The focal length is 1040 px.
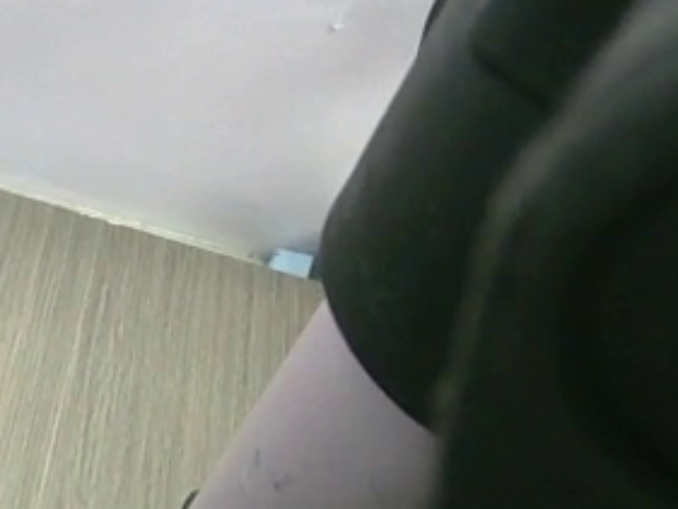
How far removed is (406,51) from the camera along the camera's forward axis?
22.83 inches

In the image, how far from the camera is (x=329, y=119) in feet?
2.001

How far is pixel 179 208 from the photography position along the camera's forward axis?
2.134ft

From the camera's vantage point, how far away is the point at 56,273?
55.4 centimetres

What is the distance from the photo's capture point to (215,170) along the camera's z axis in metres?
0.631

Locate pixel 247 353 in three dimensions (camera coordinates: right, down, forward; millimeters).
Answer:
(-51, 54, 573)

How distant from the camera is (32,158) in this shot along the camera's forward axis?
0.612 meters

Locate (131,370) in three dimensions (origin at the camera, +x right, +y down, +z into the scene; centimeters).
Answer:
(-10.8, 6.0, 53.4)

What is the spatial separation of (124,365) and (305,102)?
182 millimetres

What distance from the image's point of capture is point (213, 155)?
623 millimetres

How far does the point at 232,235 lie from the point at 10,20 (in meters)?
0.200

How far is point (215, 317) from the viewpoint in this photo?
58.1 cm

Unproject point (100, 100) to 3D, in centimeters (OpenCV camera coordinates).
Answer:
(-13.7, -8.9, 58.7)

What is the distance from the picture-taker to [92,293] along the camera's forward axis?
0.557m
